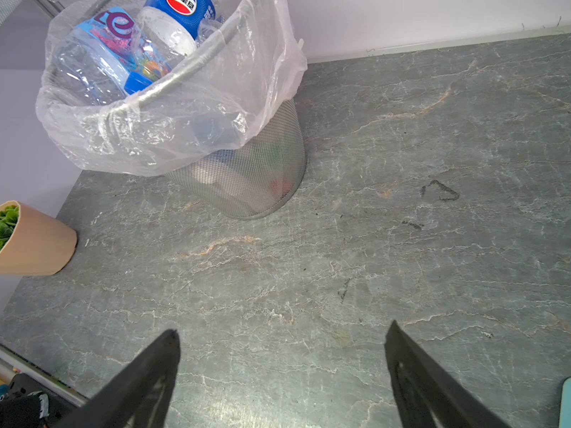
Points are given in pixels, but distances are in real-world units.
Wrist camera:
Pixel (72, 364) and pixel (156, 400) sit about 53.7 cm from each other.
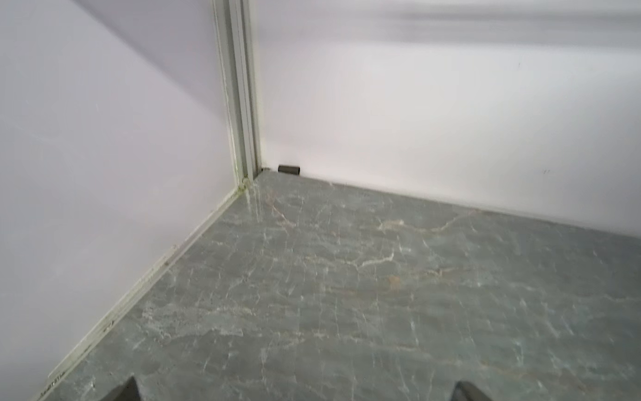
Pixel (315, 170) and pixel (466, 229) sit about 22.9 cm from each other.
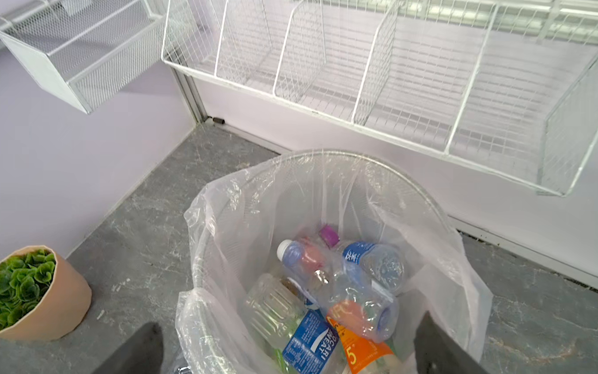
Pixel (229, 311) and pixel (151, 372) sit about 23.4 cm from each other.
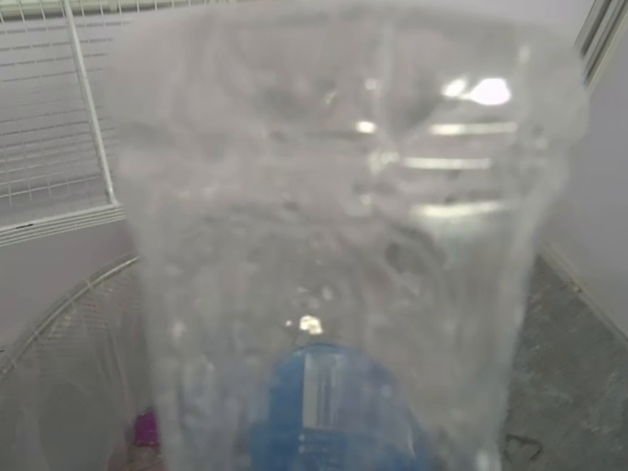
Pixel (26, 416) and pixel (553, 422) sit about 54.6 cm from each other.
